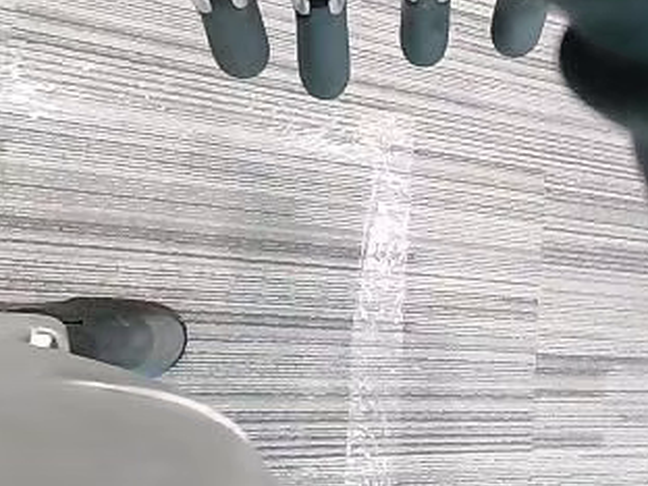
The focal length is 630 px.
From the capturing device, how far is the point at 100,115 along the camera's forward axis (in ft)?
1.732

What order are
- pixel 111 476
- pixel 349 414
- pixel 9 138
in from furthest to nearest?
pixel 349 414
pixel 9 138
pixel 111 476

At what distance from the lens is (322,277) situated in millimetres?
594

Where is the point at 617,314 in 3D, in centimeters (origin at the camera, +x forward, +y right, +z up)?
(70.7, 33.7, -8.1)

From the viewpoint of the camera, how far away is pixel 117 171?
1.753 feet

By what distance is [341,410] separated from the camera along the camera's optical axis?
23.84 inches

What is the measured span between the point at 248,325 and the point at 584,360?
0.378 meters

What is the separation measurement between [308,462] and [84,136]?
345 mm

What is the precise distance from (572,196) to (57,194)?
517 mm

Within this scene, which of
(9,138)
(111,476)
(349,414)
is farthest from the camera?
(349,414)

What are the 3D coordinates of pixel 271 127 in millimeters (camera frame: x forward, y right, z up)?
(571, -48, 107)

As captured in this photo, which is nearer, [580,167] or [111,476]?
[111,476]

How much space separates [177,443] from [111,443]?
0.016 m

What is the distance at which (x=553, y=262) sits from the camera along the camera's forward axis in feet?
2.220

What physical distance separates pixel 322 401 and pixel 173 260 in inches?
7.41

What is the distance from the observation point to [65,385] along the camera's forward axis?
0.175 meters

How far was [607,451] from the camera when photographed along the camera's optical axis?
2.318 ft

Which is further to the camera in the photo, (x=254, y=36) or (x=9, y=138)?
(x=9, y=138)

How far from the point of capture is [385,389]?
61.9cm

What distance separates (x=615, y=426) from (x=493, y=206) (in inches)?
11.45

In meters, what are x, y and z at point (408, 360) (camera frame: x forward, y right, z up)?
(0.625, 0.083, -0.112)

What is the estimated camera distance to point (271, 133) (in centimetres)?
57.1

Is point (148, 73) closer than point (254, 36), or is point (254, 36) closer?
point (254, 36)
